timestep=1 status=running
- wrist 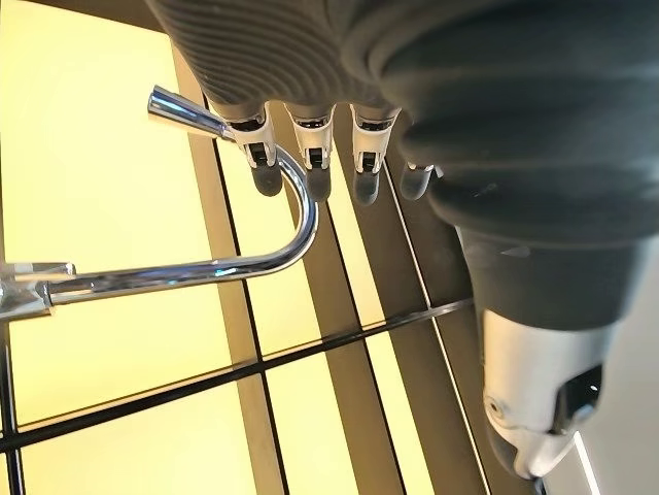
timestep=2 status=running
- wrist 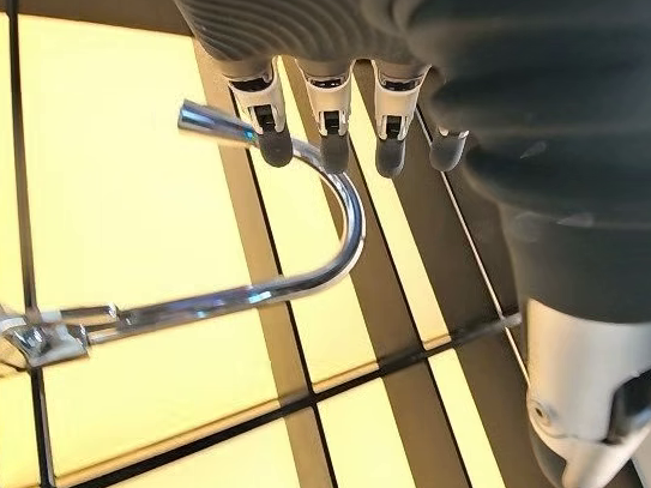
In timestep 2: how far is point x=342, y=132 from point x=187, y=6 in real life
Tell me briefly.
Straight-line distance, point x=187, y=6 to point x=342, y=132: 4.0 inches.

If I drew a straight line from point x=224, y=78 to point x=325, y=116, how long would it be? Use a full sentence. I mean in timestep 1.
The actual distance between point x=224, y=78 and point x=325, y=116 is close to 2.7 inches.

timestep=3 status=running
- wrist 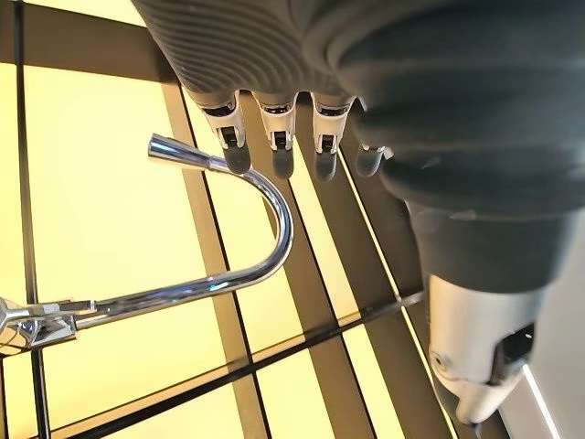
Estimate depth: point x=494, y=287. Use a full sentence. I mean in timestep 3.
From the lens, point x=494, y=287 is about 2.5 inches away.

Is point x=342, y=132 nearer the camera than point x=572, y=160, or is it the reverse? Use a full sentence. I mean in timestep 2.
Comparing how far point x=342, y=132 and point x=572, y=160 are from the camera, the nearer is point x=572, y=160.

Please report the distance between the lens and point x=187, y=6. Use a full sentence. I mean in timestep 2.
The distance from the camera to point x=187, y=6 comes out to 3.2 inches.

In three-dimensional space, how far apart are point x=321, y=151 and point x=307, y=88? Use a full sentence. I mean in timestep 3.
The estimated distance from point x=307, y=88 to point x=321, y=151 is 3.3 inches.

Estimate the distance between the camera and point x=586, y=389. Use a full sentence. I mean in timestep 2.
Point x=586, y=389 is at a depth of 2.8 inches.

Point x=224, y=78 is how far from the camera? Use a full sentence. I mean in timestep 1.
Point x=224, y=78 sits 3.2 inches from the camera.

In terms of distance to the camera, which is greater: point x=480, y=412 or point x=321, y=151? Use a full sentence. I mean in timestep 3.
Of point x=480, y=412 and point x=321, y=151, the more remote from the camera is point x=321, y=151.

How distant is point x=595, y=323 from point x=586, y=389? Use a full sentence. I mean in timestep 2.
The actual distance between point x=586, y=389 and point x=595, y=323 is close to 0.6 inches.

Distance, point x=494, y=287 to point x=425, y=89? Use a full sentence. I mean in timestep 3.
The vector from point x=494, y=287 to point x=425, y=89 has a length of 1.8 inches.

